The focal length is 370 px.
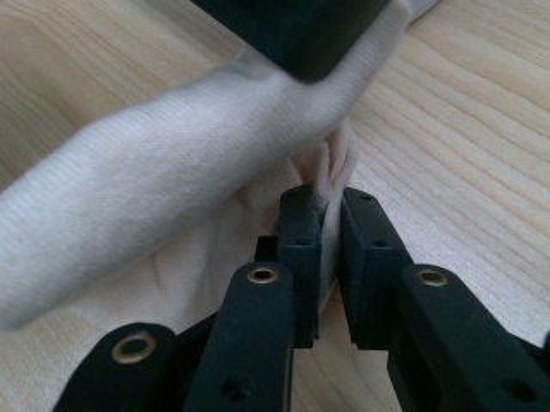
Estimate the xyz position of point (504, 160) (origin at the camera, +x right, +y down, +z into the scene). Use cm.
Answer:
(7.8, -1.5, 12.2)

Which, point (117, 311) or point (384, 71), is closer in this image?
point (117, 311)

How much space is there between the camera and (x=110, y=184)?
0.203ft

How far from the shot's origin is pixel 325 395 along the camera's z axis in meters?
0.096

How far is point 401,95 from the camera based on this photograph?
139mm

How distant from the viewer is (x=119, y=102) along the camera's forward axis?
0.151 meters

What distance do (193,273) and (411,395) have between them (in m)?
0.060

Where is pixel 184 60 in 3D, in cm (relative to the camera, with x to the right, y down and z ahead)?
(-3.8, -6.1, 15.8)

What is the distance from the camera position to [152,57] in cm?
16.1

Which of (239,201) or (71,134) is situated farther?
(71,134)

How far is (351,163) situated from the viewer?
0.122 meters

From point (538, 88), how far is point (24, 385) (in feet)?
0.637

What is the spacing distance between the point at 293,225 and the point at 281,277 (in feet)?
0.049

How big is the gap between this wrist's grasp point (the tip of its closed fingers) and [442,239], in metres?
0.037

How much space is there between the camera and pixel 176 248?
0.100 metres

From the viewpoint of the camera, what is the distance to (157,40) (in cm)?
16.6

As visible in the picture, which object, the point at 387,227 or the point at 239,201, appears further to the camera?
the point at 239,201

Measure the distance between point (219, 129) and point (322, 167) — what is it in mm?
45

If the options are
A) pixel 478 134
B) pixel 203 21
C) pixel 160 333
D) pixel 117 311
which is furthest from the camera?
pixel 203 21

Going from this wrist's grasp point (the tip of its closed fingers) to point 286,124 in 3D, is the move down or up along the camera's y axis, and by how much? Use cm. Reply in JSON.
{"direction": "up", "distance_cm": 2.1}

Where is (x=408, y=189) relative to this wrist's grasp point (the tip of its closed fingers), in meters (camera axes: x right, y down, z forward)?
(0.029, -0.012, 0.009)

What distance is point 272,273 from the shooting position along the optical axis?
0.223 ft

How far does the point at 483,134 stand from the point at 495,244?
0.137 ft

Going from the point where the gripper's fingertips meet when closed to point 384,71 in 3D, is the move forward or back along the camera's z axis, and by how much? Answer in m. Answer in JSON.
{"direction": "forward", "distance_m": 0.033}

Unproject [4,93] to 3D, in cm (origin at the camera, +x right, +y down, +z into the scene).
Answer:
(-11.1, -4.6, 15.9)

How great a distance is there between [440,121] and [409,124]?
0.44 inches

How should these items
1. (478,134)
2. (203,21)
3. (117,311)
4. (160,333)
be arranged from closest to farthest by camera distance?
1. (160,333)
2. (117,311)
3. (478,134)
4. (203,21)
